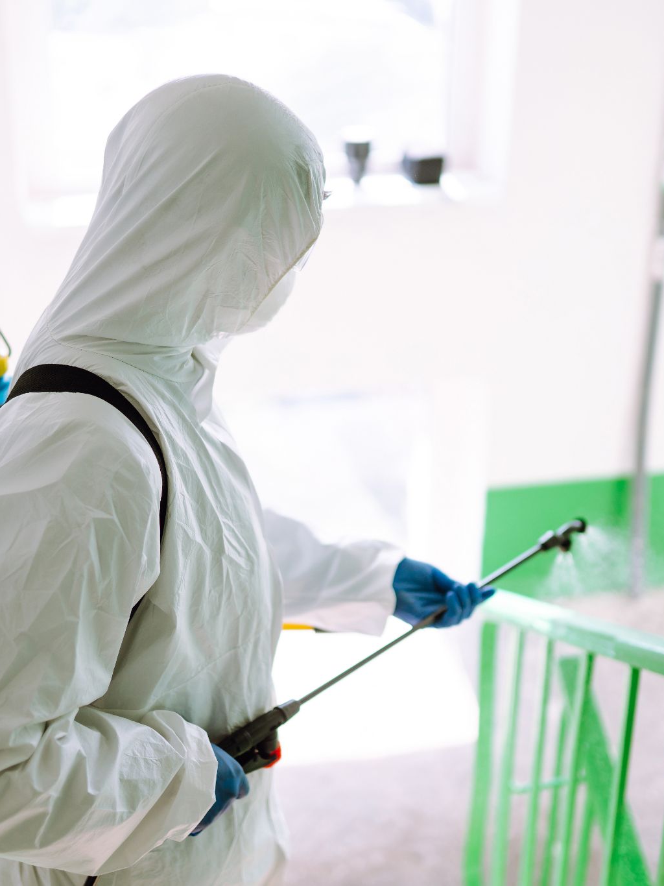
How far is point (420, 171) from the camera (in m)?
3.039
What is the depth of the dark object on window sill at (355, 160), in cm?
296.3
